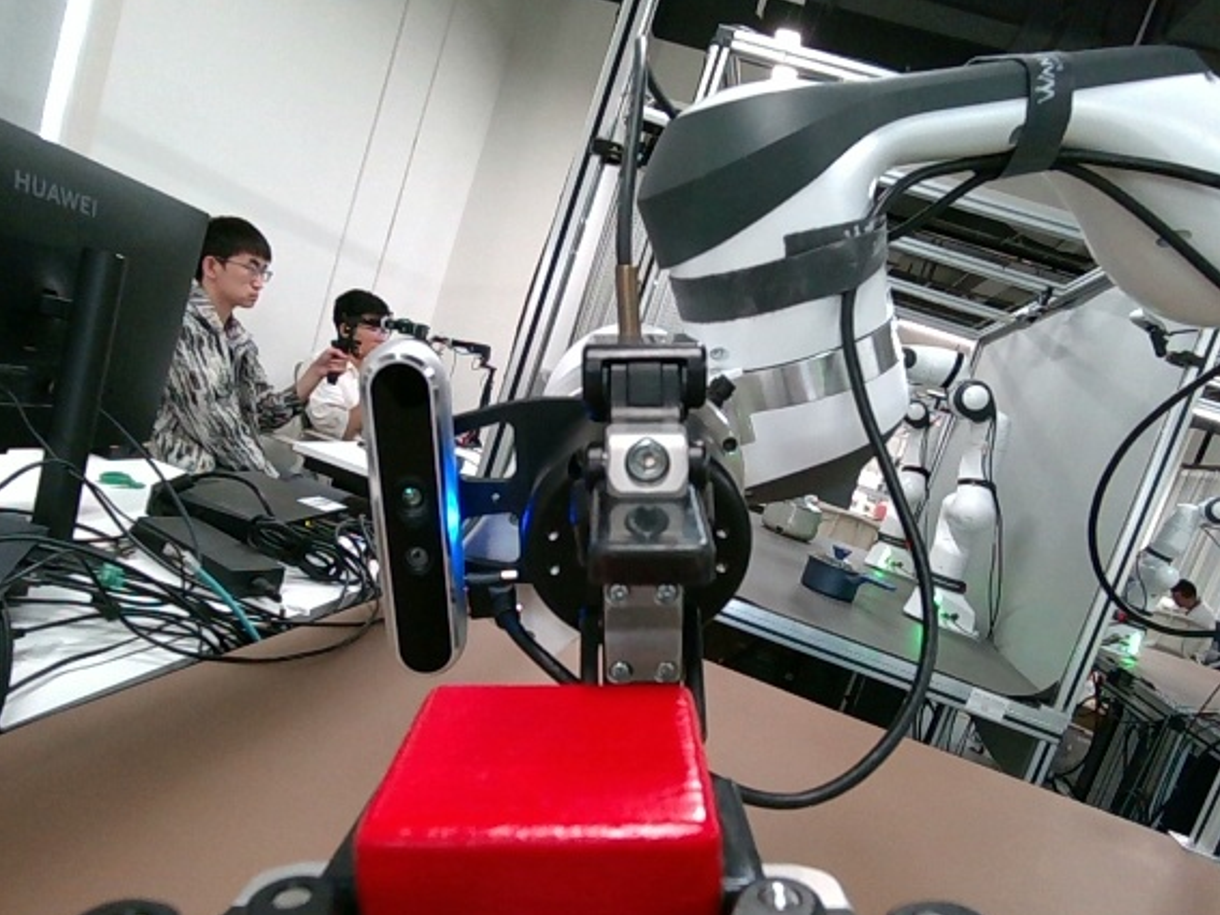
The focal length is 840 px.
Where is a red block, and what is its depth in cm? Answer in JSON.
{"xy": [538, 847], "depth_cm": 10.5}
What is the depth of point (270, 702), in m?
0.742
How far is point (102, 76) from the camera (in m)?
2.463
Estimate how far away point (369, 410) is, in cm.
20.6
